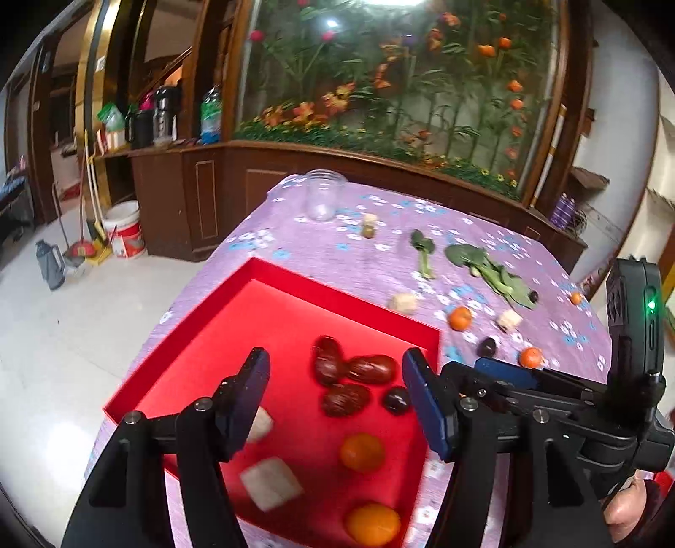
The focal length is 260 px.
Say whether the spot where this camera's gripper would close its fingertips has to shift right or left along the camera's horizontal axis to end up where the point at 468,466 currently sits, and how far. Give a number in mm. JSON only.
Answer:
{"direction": "right", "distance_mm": 34}

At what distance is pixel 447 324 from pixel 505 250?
0.408m

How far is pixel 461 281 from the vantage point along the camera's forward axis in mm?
408

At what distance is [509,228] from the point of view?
4.378 ft

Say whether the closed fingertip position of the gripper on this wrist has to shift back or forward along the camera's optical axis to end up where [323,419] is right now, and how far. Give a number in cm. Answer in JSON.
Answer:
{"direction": "forward", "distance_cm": 6.8}

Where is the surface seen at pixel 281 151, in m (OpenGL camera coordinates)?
(-0.288, 0.684, -1.197)

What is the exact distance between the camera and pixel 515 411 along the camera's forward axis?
0.089 metres

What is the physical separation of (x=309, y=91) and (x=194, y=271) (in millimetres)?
1217

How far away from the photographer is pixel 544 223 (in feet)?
3.898

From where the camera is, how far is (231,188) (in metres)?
1.340

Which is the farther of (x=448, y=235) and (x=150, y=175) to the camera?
(x=150, y=175)

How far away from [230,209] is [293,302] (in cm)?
136.3

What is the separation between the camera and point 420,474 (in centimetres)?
14.5

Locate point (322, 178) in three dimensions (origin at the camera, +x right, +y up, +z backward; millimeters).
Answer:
(-26, 197, -453)

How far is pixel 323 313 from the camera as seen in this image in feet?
0.957

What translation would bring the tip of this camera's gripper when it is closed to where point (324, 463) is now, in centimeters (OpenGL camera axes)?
(-0.9, -10.5, -3.7)

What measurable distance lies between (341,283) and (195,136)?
1392 mm

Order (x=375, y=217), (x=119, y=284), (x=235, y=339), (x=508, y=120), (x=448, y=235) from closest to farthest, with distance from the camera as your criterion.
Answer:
1. (x=235, y=339)
2. (x=375, y=217)
3. (x=448, y=235)
4. (x=508, y=120)
5. (x=119, y=284)

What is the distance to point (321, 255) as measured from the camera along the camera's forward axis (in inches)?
15.70

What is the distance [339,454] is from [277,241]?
32.4 centimetres

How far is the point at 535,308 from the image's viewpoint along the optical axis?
1.287 feet

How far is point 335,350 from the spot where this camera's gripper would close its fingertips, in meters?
0.099

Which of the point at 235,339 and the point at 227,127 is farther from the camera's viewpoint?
the point at 227,127

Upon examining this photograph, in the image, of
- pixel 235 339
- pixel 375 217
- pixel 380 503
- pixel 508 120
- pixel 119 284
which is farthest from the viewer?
pixel 119 284

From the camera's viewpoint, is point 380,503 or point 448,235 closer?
point 380,503

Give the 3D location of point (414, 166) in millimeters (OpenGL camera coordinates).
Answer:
(411, 627, -1238)

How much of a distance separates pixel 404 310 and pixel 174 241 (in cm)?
155.9
